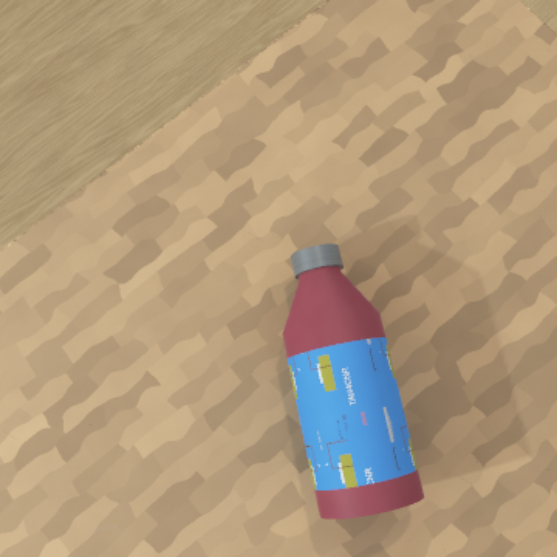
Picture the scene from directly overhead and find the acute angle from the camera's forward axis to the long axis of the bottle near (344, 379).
~7 deg
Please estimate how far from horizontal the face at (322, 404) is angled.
~34 deg
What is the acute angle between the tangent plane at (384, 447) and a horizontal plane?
~22 deg
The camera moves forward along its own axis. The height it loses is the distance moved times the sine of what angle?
~78 deg
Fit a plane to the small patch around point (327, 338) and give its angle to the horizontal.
~13 deg
